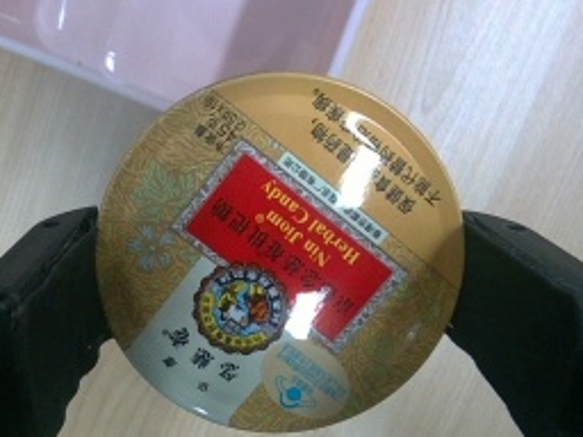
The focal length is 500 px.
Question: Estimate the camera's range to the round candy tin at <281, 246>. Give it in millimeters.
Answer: 88 millimeters or so.

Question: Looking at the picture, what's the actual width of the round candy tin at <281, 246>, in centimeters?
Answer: About 6.7 centimeters.

